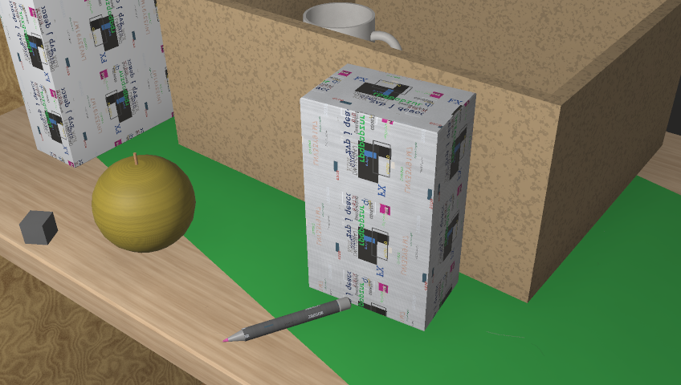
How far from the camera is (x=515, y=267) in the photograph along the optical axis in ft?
1.858

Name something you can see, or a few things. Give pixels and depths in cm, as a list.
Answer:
- box [385,189]: 50.1 cm

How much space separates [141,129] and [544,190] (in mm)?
458

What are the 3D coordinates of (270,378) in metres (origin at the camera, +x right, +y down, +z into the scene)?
(-0.049, 0.128, 0.517)

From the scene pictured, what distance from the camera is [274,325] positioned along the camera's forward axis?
547 mm

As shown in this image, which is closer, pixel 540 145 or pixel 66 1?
pixel 540 145

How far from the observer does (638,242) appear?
25.03 inches

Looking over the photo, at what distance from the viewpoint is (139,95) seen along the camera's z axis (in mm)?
783

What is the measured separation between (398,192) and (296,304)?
13.9 cm

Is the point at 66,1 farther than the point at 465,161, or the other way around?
the point at 66,1

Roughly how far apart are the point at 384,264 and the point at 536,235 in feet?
0.368

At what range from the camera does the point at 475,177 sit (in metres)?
0.552

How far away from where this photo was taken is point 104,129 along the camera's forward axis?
2.496ft

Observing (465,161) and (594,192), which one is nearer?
(465,161)

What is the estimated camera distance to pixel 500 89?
0.503 m

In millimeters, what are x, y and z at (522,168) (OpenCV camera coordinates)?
(127, -17, 521)

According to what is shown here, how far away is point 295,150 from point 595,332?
29.2cm

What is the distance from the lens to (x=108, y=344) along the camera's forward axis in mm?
1334
